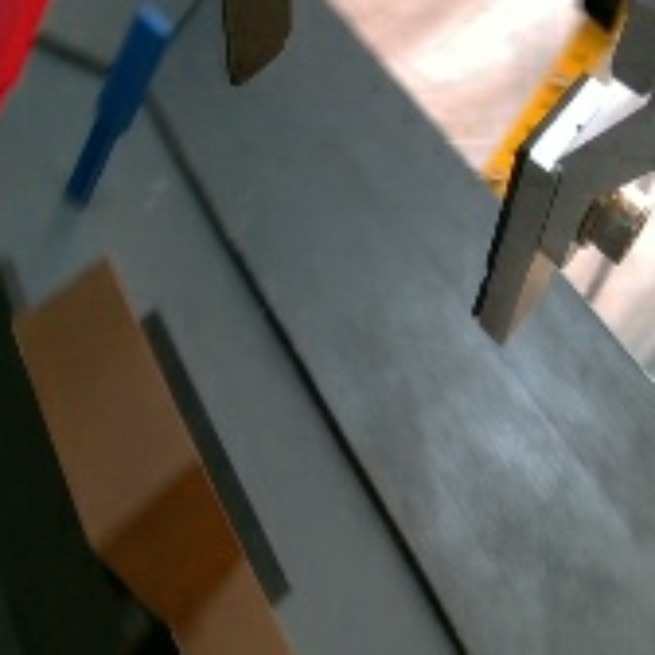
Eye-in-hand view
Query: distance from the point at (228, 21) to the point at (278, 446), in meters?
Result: Roughly 0.248 m in a straight line.
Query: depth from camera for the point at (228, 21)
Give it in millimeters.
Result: I'd estimate 144 mm.
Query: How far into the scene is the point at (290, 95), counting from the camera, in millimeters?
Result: Depth: 541 mm.
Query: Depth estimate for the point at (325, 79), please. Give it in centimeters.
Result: I'd say 55.0 cm.
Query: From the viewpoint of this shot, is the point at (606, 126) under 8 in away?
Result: Yes.
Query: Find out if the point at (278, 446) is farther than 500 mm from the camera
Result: No.
